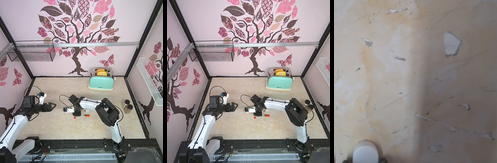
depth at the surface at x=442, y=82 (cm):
10
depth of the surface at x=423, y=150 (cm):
10
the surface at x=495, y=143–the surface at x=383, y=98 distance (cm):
8
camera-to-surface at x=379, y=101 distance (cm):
9
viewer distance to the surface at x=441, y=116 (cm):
11
